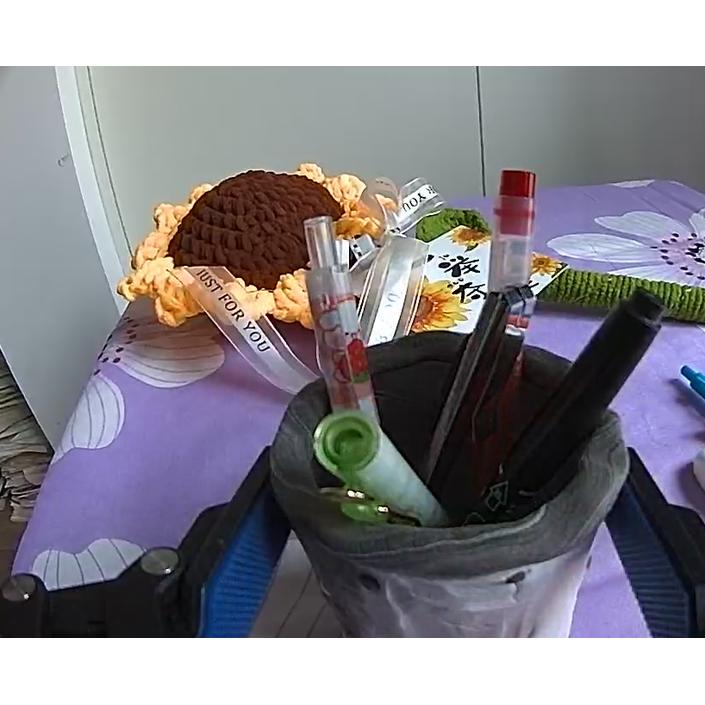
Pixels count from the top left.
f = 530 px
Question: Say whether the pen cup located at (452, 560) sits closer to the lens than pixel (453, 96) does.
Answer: Yes.

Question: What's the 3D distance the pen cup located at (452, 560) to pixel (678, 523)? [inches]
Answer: Around 1.6 inches.

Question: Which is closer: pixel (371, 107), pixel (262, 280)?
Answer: Pixel (262, 280).

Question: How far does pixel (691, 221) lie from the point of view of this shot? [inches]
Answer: Around 15.8 inches.

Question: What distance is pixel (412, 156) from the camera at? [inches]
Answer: Around 26.6 inches.

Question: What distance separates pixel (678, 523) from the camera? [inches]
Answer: Around 3.0 inches.

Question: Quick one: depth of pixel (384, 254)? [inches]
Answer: Around 11.5 inches.

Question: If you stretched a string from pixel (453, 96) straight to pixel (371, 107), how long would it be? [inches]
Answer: Around 4.4 inches.

